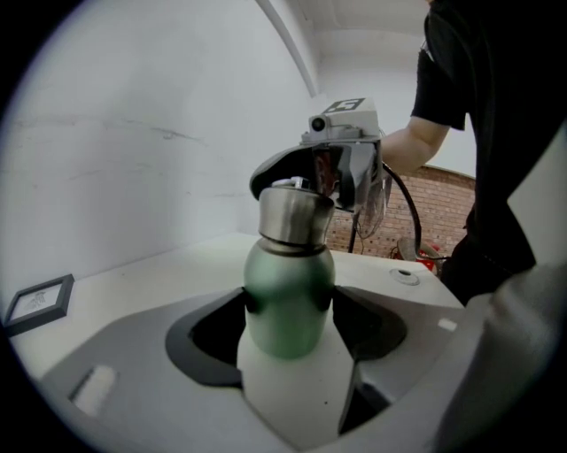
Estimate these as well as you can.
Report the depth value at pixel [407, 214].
approximately 46.6 in
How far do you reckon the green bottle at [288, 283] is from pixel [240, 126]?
approximately 21.5 in
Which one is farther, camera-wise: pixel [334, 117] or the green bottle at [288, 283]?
pixel [334, 117]
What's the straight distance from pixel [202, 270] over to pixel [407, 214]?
approximately 71.6 in
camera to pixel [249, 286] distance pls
approximately 3.8 in
